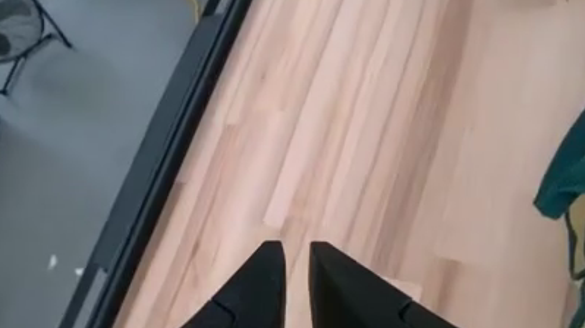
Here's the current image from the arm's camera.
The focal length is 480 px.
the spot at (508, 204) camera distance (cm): 38
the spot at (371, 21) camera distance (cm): 52
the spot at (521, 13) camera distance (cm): 46
